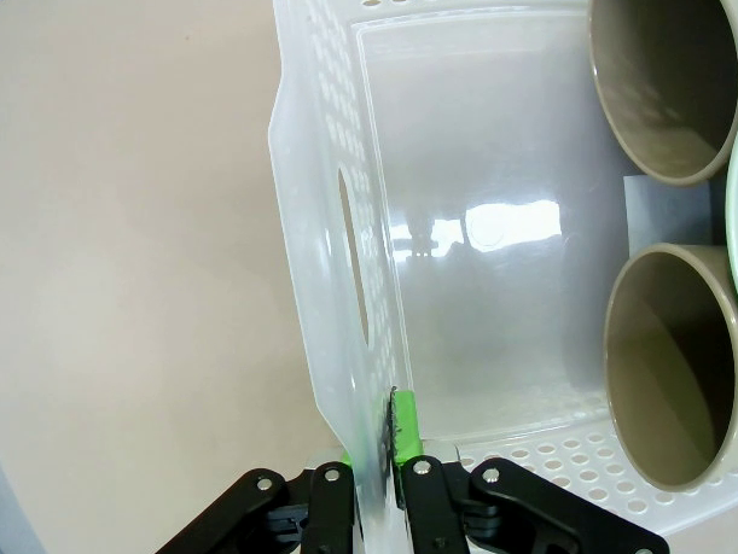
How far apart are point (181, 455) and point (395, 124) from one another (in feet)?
0.74

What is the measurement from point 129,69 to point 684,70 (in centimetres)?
26.8

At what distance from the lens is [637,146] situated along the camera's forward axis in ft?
0.44

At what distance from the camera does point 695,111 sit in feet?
0.40

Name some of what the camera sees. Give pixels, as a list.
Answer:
- handle cutout (353, 254)

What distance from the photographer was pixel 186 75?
0.642ft

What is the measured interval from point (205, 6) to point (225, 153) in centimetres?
8.4

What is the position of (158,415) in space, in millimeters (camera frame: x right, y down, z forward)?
(-128, 84, 236)

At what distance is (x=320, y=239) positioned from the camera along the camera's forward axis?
0.10m

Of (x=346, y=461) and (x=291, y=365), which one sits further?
(x=291, y=365)

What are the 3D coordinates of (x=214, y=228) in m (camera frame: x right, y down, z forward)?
(-0.077, -0.024, 0.207)

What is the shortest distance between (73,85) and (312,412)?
24.5 cm

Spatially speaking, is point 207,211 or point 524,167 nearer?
point 524,167

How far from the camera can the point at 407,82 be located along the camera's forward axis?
0.562 ft

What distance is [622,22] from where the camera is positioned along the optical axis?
129mm

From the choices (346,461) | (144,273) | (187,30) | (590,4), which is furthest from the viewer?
(144,273)

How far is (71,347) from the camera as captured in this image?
0.794ft

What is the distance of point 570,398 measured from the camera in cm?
18.7
